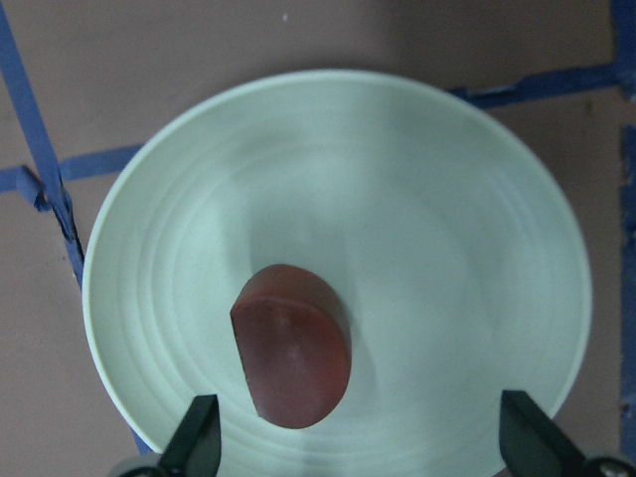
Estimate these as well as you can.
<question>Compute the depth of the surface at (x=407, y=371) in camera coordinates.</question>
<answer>8.4 inches</answer>
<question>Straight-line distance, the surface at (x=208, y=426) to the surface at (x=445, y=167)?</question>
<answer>4.9 inches</answer>
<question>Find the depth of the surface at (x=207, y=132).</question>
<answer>6.7 inches</answer>
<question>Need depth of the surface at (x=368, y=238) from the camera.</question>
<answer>7.7 inches</answer>
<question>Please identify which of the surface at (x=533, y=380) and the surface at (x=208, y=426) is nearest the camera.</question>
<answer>the surface at (x=208, y=426)</answer>
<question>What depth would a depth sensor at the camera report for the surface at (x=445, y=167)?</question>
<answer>7.1 inches</answer>
